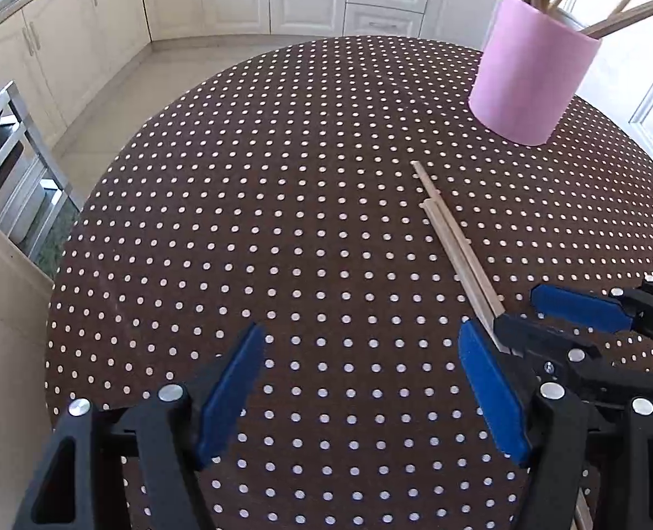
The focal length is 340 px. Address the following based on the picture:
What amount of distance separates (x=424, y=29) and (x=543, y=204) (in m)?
1.679

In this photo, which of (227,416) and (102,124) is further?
(102,124)

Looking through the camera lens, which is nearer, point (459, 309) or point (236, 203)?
point (459, 309)

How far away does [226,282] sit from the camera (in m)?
0.172

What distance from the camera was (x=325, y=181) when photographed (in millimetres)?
205

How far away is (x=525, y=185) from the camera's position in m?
0.211

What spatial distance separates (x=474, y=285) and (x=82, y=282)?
0.224 meters

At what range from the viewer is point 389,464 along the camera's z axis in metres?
0.130

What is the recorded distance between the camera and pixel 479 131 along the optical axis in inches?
9.35

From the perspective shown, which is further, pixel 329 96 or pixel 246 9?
pixel 246 9

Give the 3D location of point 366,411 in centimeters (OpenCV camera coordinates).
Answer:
(1.7, 6.5, 14.2)

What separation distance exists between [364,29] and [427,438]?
183.9cm

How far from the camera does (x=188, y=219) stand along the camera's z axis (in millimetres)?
189

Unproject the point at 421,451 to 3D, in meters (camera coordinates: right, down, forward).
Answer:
(0.040, 0.085, 0.132)

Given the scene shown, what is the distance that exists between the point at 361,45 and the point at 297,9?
1.532 metres

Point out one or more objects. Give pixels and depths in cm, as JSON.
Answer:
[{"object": "table", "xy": [249, 228], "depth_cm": 18.8}, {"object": "chopsticks", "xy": [454, 244], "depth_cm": 18.2}, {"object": "pink cup", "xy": [531, 73], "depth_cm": 18.4}]

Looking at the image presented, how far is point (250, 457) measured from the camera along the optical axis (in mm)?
131

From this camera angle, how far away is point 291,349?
156 millimetres
